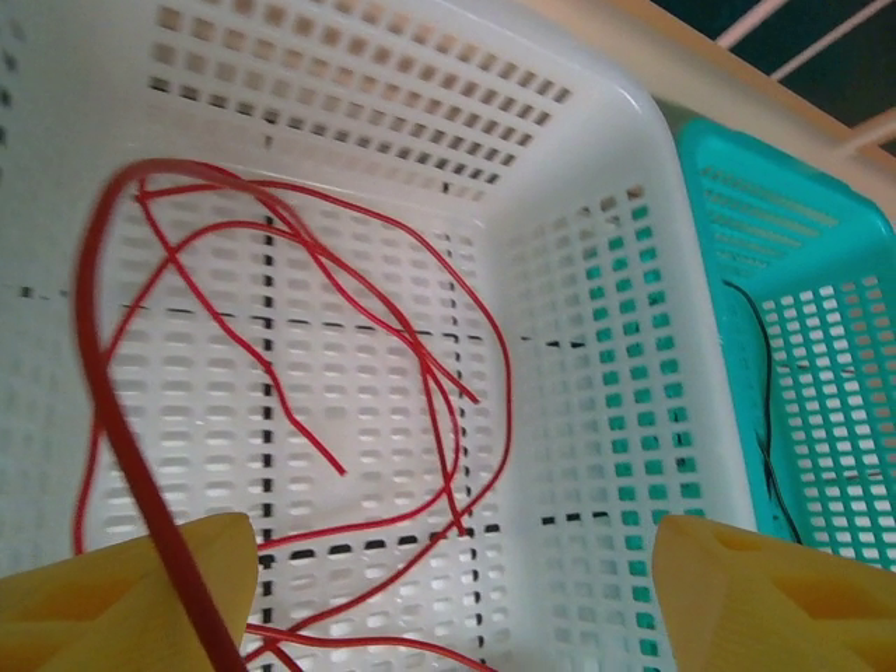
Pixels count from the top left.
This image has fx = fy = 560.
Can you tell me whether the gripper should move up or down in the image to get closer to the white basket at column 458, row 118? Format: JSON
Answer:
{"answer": "up"}
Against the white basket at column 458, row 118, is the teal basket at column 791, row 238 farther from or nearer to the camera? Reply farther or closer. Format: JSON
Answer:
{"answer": "farther"}
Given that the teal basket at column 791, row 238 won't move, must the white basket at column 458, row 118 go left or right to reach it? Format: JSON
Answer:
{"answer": "right"}
